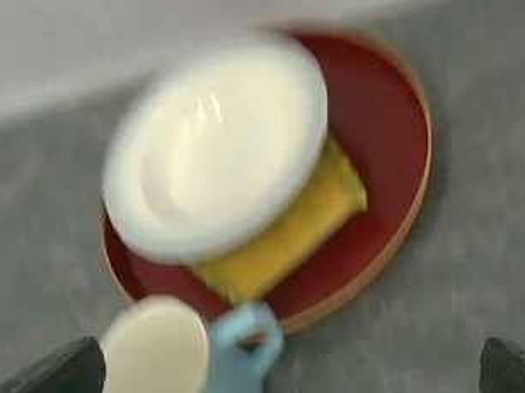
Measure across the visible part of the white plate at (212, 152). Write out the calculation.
Physical size: about 21.0 cm
Opposite edges: (125, 239), (310, 54)
Size in pixels = sqrt((310 - 125)^2 + (239 - 54)^2) = 262 px
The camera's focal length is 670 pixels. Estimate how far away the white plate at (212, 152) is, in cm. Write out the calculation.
Depth = focal length * physical size / size in pixels = 670 * 21.0 / 262 = 53.7 cm
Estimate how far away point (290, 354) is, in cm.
50.7
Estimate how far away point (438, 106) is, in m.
0.550
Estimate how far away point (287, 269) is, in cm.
50.6
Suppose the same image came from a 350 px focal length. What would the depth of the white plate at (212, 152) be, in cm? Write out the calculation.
Depth = focal length * physical size / size in pixels = 350 * 21.0 / 262 = 28.1 cm
